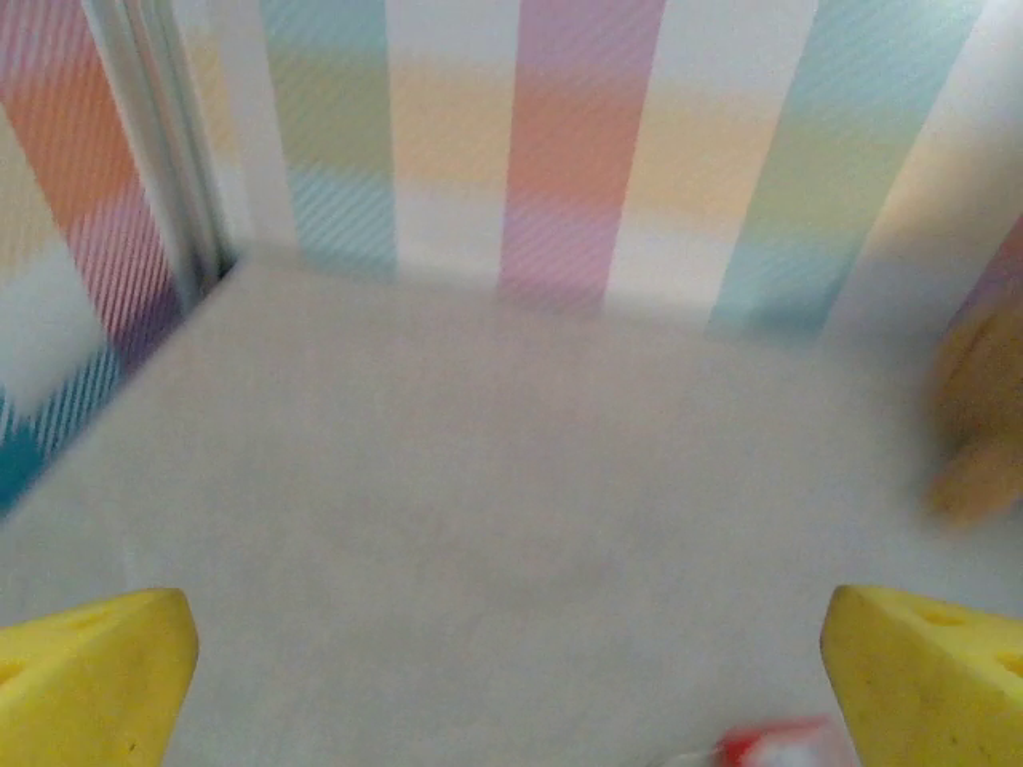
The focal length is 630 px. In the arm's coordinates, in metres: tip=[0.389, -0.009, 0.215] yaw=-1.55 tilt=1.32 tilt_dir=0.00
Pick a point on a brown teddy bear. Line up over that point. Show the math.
Brown teddy bear: pixel (979, 371)
Where the gripper would land: below the picture
Offset right in the picture ≈ 0.296 m
Offset up in the picture ≈ 0.242 m
Picture right, in the arm's axes = (cos(yaw), sin(yaw)) = (cos(-1.55), sin(-1.55)) = (0.021, -1.000)
Picture up, in the arm's axes = (-sin(yaw), cos(yaw)) = (1.000, 0.021)
Move = offset right × picture right + offset up × picture up = 0.296 × (0.021, -1.000) + 0.242 × (1.000, 0.021) = (0.248, -0.291) m
Goal = tip + move = (0.389, -0.009) + (0.248, -0.291) = (0.637, -0.300) m
Distance to move = √(0.248² + (-0.291)²) = 0.382 m
Lined up already (within 0.02 m)? 0.382 ≥ 0.02, so no
